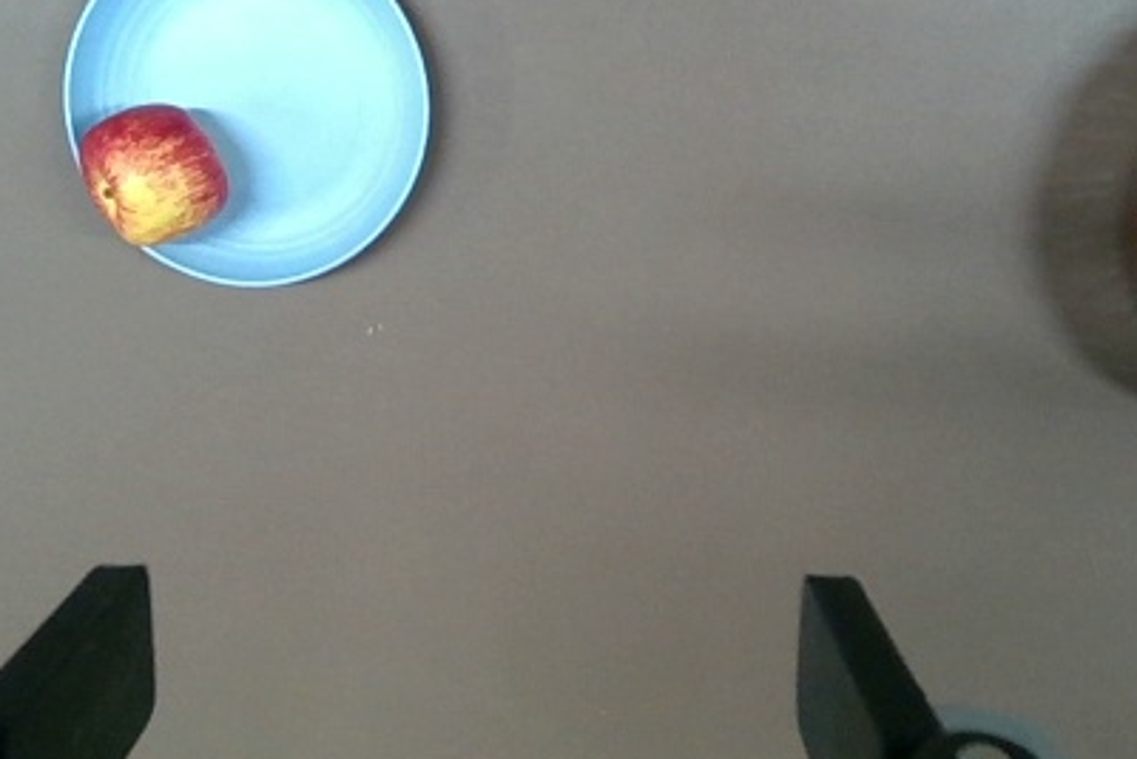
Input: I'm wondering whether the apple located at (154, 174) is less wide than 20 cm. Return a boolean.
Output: true
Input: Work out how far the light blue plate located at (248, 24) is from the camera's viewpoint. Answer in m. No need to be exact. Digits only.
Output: 0.60
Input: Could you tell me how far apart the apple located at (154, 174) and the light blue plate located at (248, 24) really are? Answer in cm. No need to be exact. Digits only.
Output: 10
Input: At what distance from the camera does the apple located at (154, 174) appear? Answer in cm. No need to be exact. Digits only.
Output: 56
